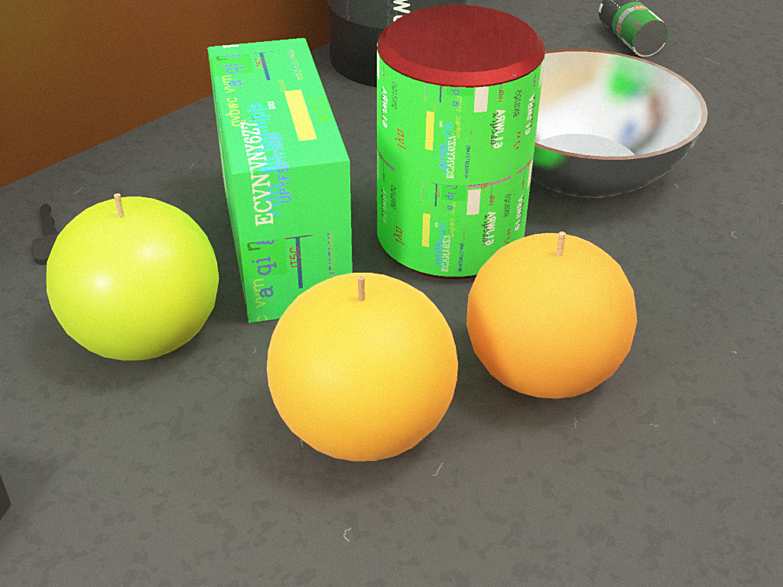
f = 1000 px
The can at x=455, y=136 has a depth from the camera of 0.426 metres.
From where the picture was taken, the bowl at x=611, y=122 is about 0.576 metres away.
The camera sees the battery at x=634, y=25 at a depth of 0.652 metres.
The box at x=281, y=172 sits 0.409 metres from the camera.
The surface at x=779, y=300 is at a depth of 0.472 metres.
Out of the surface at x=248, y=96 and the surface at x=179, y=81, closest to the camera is the surface at x=248, y=96.
